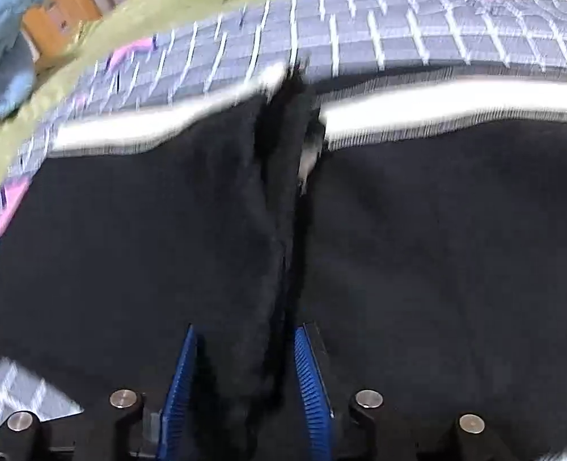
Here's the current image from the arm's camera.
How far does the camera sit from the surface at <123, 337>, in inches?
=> 6.5 in
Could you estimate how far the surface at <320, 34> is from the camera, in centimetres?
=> 32.9 cm
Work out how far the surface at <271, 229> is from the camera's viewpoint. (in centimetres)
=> 17.3 cm
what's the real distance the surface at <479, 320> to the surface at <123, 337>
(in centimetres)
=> 17.5 cm
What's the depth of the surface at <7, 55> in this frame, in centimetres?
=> 56.7 cm
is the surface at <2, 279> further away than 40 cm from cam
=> No
